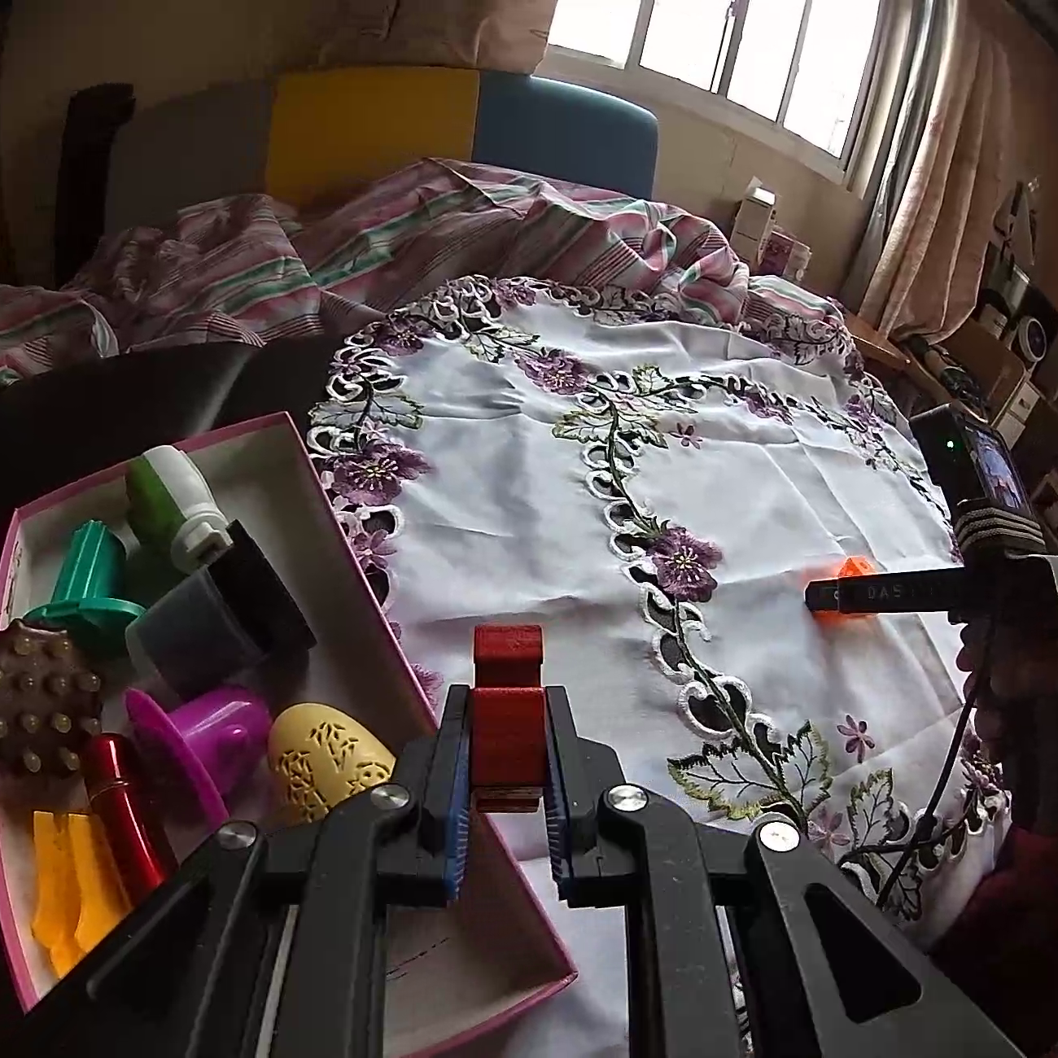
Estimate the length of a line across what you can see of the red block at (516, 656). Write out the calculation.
Actual span ≈ 1.5 cm
Edge pixels: (474, 656), (542, 656)
Span in pixels = 542 − 474 = 68 px
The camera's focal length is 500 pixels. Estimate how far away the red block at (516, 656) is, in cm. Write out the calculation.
Depth = focal length × actual span / span in pixels = 500 × 1.5 / 68 = 11.0 cm
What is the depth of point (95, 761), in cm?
12.6
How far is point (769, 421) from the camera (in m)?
0.421
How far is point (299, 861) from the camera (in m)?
0.063
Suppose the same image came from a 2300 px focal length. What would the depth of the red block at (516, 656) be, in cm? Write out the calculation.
Depth = focal length × actual span / span in pixels = 2300 × 1.5 / 68 = 50.7 cm
